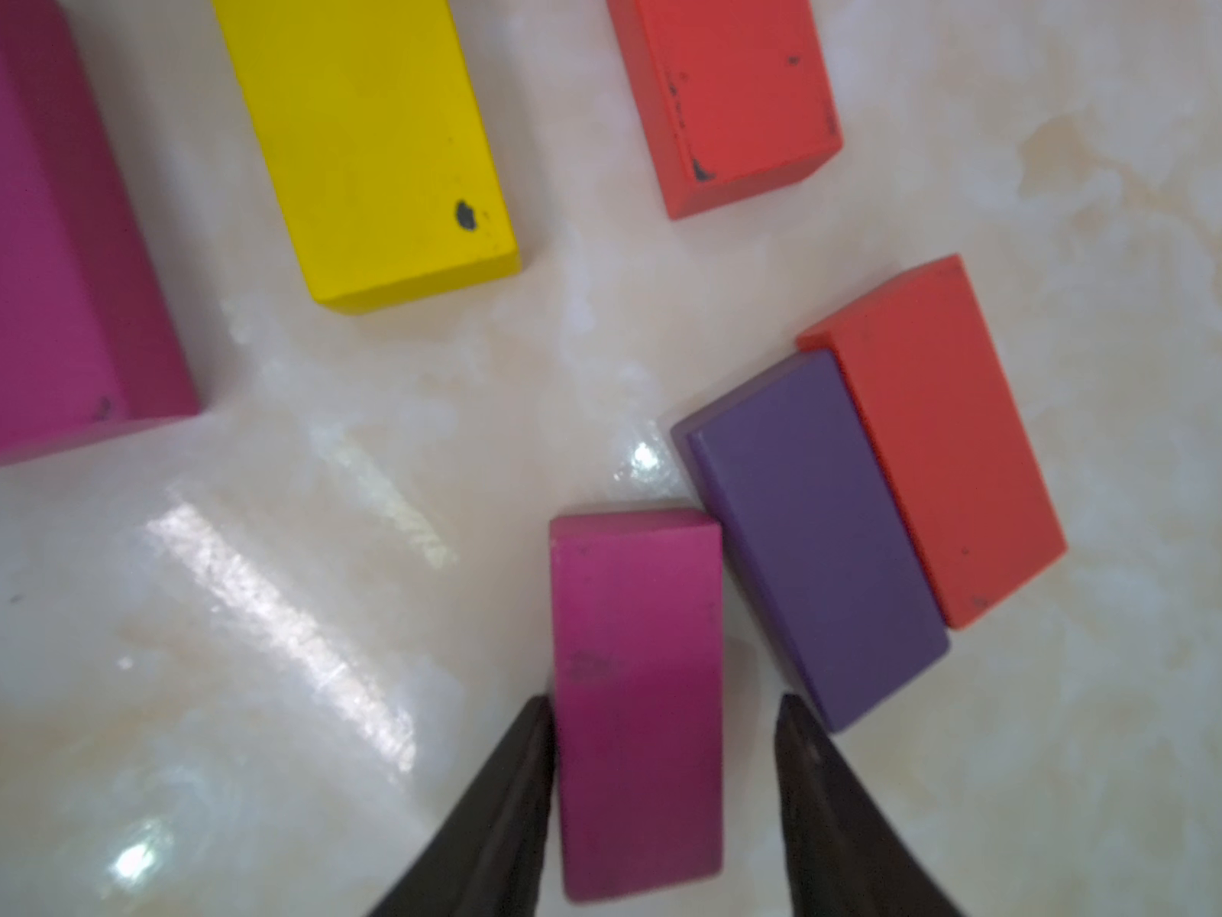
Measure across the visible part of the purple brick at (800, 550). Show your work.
True size ≈ 3.1 cm
Edges: (741, 579), (894, 506)
Size in the image = √((894 - 741)² + (579 - 506)²) = 170 px
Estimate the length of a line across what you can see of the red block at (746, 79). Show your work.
True size ≈ 3.1 cm
Edges: (639, 110), (822, 58)
Size in the image = √((822 - 639)² + (110 - 58)²) = 190 px
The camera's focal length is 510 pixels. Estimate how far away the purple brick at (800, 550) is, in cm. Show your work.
Depth = focal length · true size / size in the image = 510 · 3.1 / 170 = 9.3 cm
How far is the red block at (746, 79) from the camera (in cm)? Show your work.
Depth = focal length · true size / size in the image = 510 · 3.1 / 190 = 8.3 cm
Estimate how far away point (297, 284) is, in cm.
8.4
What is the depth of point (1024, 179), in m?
0.11
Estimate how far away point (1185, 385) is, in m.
0.13
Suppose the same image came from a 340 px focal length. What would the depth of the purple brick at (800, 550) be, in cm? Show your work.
Depth = focal length · true size / size in the image = 340 · 3.1 / 170 = 6.2 cm
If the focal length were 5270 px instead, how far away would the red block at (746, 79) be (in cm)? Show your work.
Depth = focal length · true size / size in the image = 5270 · 3.1 / 190 = 86.0 cm
